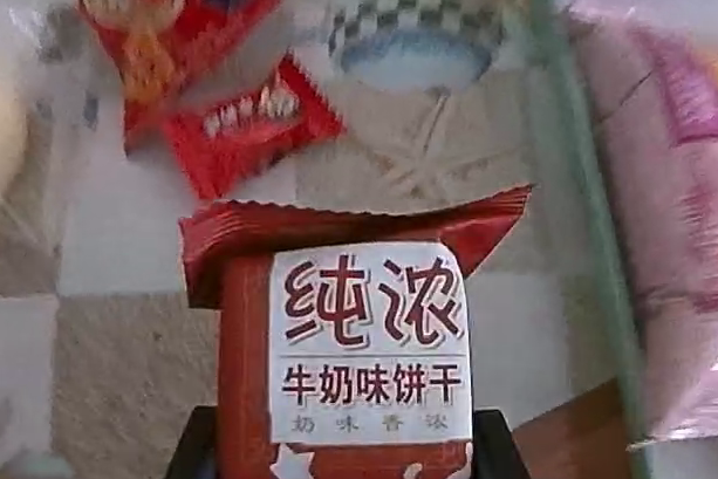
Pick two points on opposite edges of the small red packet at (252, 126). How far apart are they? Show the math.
Actual span ≈ 4.3 cm
Edge pixels: (178, 166), (319, 91)
Span in the image = √((319 - 178)² + (166 - 91)²) = 160 px
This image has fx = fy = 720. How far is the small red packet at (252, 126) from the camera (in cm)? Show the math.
Distance = focal length × actual span / span in the image = 720 × 4.3 / 160 = 19.4 cm
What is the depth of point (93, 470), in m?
0.17
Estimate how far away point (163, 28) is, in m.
0.18
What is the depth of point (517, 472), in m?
0.10
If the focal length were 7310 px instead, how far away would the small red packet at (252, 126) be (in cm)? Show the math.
Distance = focal length × actual span / span in the image = 7310 × 4.3 / 160 = 196.5 cm
